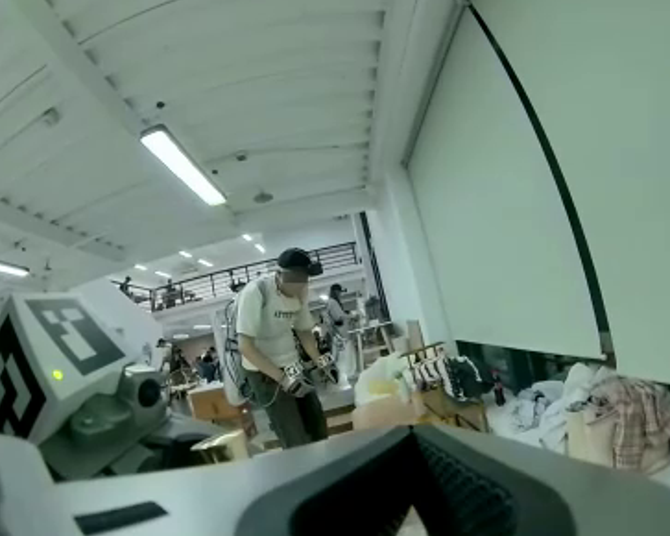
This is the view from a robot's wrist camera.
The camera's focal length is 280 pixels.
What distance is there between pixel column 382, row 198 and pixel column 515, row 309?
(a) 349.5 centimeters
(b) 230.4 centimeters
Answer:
(b) 230.4 centimeters
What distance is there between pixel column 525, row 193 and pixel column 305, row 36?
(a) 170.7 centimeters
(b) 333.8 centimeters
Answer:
(a) 170.7 centimeters
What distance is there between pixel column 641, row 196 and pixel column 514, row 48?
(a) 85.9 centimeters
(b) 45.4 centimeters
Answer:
(a) 85.9 centimeters
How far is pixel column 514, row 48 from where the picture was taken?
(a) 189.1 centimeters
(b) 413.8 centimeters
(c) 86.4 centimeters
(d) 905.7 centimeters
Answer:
(c) 86.4 centimeters
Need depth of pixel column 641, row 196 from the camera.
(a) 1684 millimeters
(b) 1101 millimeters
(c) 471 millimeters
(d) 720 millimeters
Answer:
(c) 471 millimeters
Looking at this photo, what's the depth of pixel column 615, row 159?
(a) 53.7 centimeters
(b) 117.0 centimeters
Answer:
(a) 53.7 centimeters
